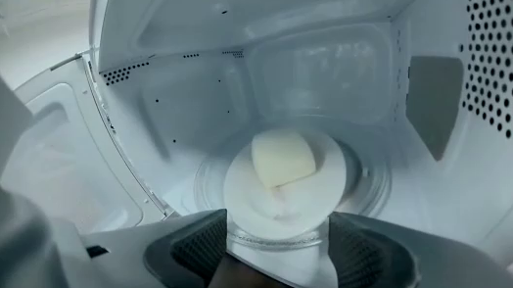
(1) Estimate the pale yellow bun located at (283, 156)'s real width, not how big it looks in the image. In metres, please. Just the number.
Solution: 0.058
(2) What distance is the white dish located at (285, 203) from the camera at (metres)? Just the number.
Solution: 0.125
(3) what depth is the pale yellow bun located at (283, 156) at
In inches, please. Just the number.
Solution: 5.5
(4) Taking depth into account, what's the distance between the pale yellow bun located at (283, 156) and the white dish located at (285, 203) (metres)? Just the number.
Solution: 0.043
